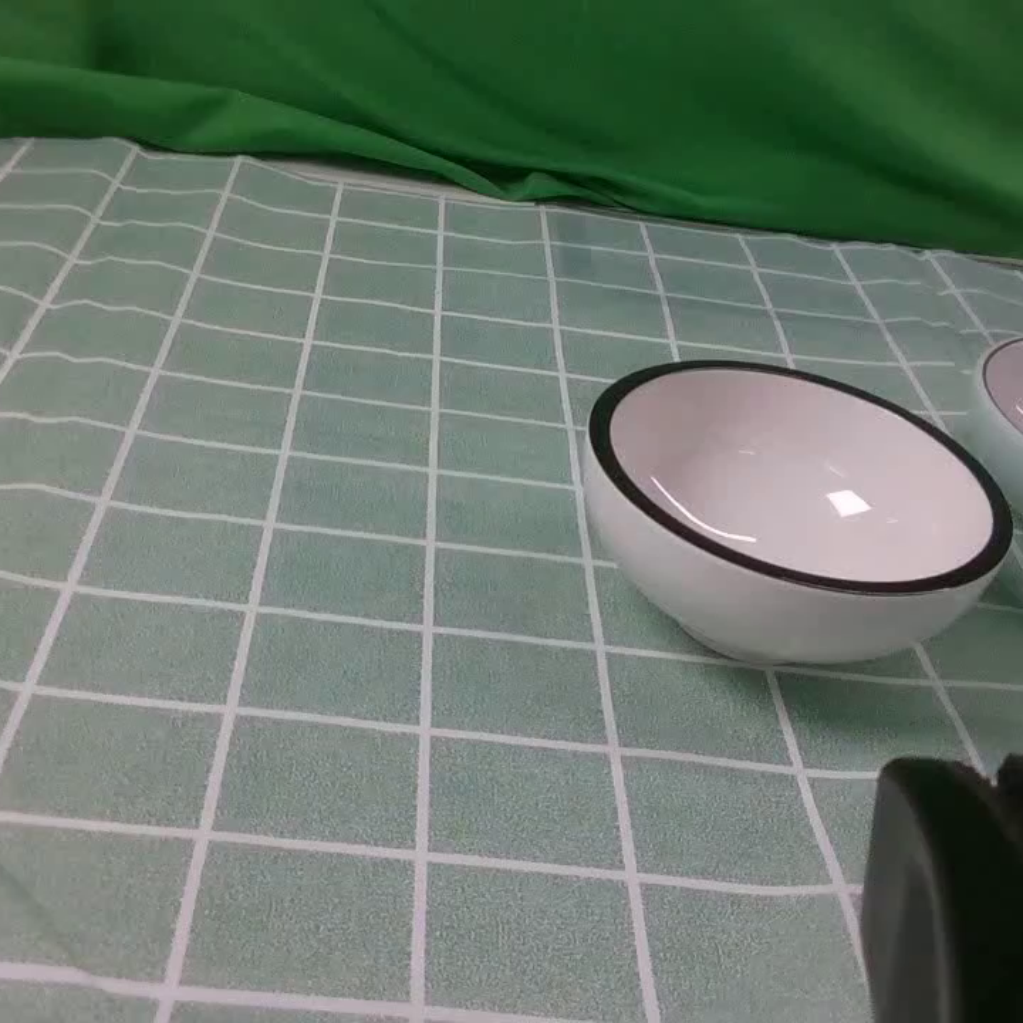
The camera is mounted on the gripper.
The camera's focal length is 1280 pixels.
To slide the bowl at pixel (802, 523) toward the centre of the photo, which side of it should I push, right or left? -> Right
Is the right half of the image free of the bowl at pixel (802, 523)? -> No
